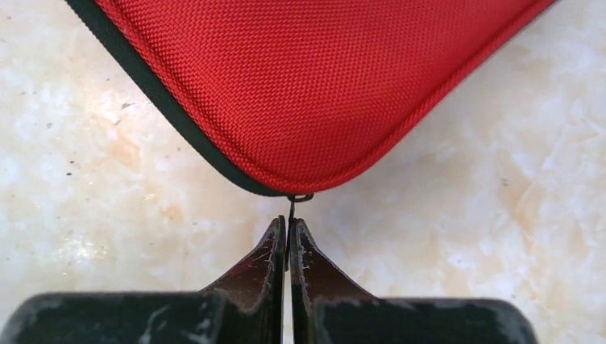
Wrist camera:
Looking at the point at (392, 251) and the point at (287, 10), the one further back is the point at (392, 251).
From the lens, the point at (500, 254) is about 26 centimeters away.
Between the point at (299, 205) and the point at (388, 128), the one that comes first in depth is the point at (388, 128).
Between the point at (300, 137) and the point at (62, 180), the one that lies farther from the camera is the point at (62, 180).
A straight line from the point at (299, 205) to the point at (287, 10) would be 14 centimeters long.
